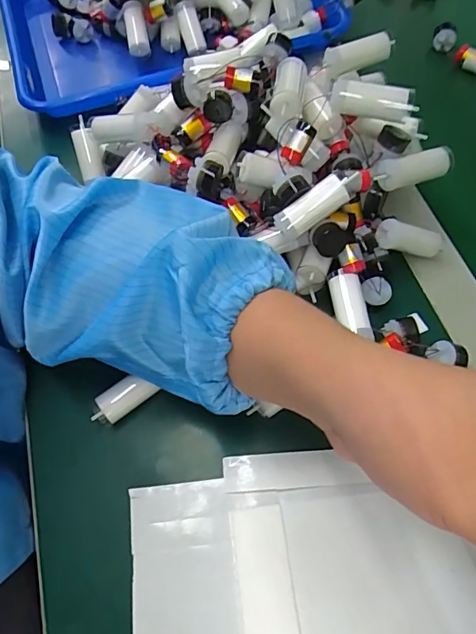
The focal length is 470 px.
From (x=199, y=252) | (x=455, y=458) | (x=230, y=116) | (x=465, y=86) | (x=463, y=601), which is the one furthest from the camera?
(x=465, y=86)

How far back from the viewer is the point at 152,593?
25.9 centimetres

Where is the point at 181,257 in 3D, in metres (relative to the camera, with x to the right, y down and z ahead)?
(-0.025, -0.027, 0.209)

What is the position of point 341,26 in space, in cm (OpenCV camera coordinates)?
(10.3, -29.0, 46.6)

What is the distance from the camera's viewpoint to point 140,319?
0.240 m

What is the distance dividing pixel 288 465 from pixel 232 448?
0.036 metres

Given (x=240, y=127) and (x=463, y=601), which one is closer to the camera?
(x=463, y=601)

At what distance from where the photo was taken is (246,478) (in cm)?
28.6

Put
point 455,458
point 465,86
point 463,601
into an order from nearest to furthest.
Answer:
1. point 455,458
2. point 463,601
3. point 465,86

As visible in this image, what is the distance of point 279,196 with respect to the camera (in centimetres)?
30.8

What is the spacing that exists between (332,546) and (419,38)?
1.981 ft

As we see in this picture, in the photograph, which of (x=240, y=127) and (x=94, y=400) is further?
(x=240, y=127)

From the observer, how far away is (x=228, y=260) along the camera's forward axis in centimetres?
22.4

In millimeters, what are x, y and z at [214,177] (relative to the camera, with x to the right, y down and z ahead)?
(-15, -90, 299)

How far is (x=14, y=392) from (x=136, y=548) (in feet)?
0.408

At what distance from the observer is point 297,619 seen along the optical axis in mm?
253

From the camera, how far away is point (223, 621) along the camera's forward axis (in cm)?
25.2

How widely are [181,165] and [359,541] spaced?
0.264m

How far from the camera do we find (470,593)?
251mm

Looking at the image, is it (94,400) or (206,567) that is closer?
(206,567)

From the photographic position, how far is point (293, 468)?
28.8 centimetres

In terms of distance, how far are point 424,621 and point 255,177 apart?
11.07 inches

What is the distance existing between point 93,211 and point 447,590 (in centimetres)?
28.8
